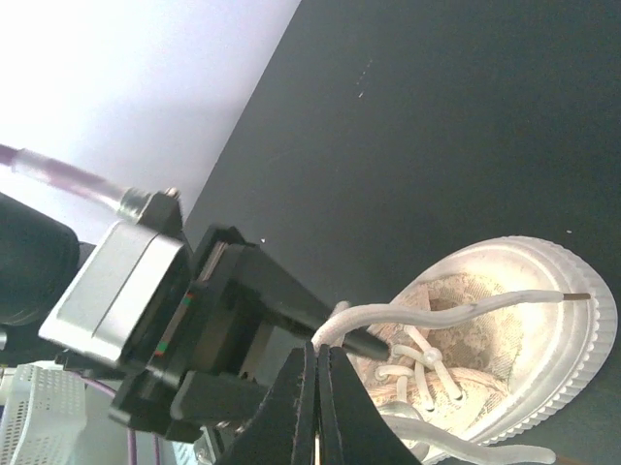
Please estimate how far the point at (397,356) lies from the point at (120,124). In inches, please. Close to 23.7 in.
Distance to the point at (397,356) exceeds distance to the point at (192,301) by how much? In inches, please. 2.0 in.
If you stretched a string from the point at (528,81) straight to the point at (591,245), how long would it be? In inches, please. Straight line: 5.1 in.
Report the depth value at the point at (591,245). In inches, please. 8.3 in from the camera.
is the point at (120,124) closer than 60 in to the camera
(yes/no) Yes
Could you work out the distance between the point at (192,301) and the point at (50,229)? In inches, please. Approximately 3.2 in.
